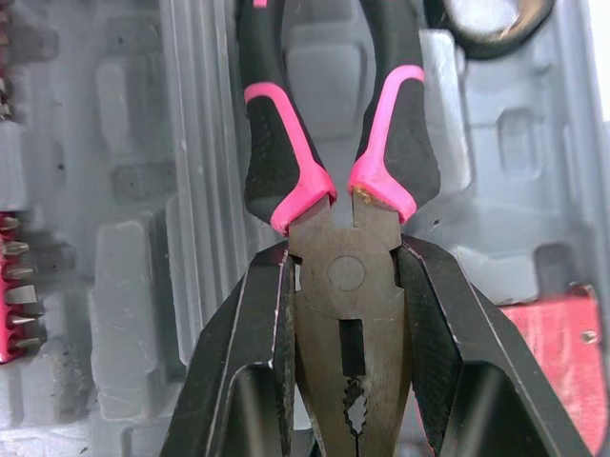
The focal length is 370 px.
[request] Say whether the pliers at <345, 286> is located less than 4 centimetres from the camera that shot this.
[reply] no
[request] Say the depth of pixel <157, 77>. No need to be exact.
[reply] Looks like 12 centimetres.
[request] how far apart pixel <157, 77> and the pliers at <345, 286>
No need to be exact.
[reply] My estimate is 9 centimetres.
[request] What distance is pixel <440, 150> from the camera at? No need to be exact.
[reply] Looks like 12 centimetres.
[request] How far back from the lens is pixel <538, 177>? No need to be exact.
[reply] It's about 12 centimetres away.
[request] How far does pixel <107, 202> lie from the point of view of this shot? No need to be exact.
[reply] Pixel <107, 202> sits about 12 centimetres away.
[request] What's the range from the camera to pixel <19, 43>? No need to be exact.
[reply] About 13 centimetres.
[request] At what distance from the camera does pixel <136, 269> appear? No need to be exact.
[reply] Its depth is about 11 centimetres.
